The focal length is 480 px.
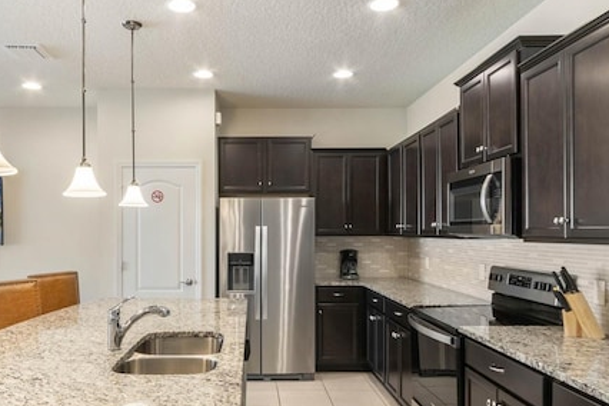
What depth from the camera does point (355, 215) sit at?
5136 mm

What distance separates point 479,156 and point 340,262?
101 inches

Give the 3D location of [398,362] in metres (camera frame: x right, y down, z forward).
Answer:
(0.72, 1.25, 3.77)

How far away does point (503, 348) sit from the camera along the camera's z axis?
2.14 meters

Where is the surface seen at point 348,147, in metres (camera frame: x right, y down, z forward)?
(0.45, -0.58, 5.33)

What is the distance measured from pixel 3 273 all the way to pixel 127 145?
2.22m

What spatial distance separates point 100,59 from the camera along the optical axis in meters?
3.67

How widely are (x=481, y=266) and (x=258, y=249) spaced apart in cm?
191

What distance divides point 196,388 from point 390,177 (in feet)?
12.9

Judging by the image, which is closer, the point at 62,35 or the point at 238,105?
the point at 62,35

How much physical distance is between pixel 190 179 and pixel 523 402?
3.37m

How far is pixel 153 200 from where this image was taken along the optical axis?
4.47 m

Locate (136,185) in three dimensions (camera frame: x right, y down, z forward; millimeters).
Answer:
(-1087, -116, 3005)

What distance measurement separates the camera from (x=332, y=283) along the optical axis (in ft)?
15.8

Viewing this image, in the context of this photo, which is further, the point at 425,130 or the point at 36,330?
the point at 425,130

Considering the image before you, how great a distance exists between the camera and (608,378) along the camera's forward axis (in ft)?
5.60

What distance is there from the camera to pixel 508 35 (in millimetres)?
3557

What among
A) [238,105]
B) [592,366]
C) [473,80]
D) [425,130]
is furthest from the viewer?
[238,105]

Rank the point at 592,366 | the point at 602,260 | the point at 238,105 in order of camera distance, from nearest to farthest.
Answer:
the point at 592,366 < the point at 602,260 < the point at 238,105

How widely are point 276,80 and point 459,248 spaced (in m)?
2.15

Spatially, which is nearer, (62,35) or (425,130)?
(62,35)

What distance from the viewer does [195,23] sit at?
3.16 meters

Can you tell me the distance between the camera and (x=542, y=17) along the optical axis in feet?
10.4
